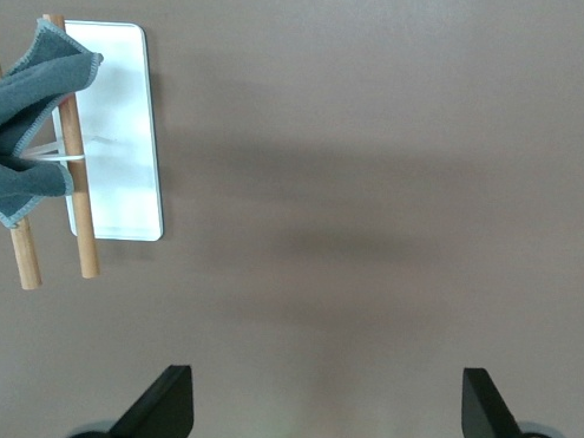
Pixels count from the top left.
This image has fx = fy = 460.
**Question:** Distance, please: fingertips to the dark-grey cloth @ <18, 139>. (Unit: millimeters) Say it as you would aloud.
**Answer:** Three hundred fifty-six millimetres.

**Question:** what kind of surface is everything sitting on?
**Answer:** Plain, slightly shiny grey-brown surface

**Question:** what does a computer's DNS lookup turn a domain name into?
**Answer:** An IP address

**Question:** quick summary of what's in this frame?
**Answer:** A blue-grey cloth is draped over light wooden rods next to a white rounded rectangular panel at the upper left, with two black gripper fingers at the bottom edge and the rest of the surface empty.

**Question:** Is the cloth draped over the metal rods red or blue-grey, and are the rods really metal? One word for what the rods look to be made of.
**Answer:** Wood

